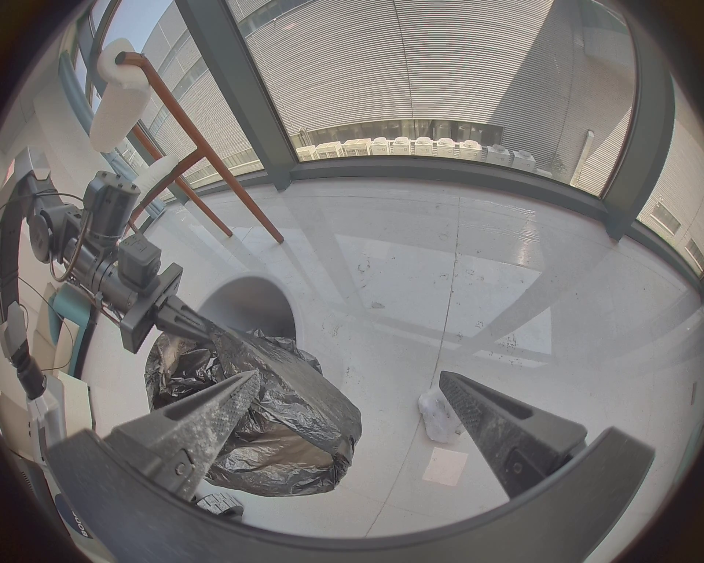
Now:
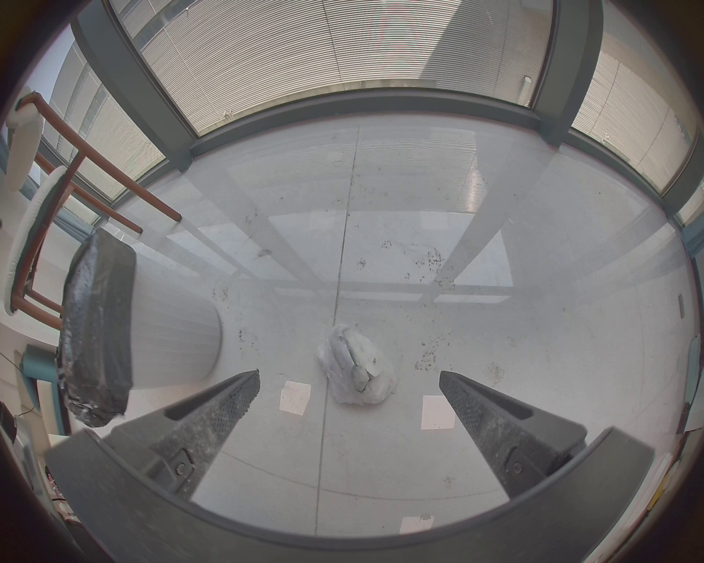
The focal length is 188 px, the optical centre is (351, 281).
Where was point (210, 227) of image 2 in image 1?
[316, 262]
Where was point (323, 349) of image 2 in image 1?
[426, 398]
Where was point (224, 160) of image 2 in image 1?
[325, 195]
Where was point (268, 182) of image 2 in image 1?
[377, 237]
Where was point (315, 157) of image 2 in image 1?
[421, 225]
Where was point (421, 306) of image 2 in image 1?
[495, 376]
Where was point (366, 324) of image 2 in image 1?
hidden
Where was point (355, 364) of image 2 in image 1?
hidden
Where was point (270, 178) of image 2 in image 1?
[378, 233]
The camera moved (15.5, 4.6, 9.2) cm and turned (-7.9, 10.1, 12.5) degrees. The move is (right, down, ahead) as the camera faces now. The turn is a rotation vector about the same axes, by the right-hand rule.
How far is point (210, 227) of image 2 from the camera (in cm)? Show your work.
Match in image 1: (316, 262)
Lens distortion: too large to triangulate
Estimated depth ≈ 41.1 cm
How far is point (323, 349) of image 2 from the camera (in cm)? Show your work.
Match in image 1: (426, 398)
Lens distortion: too large to triangulate
Estimated depth ≈ 24.5 cm
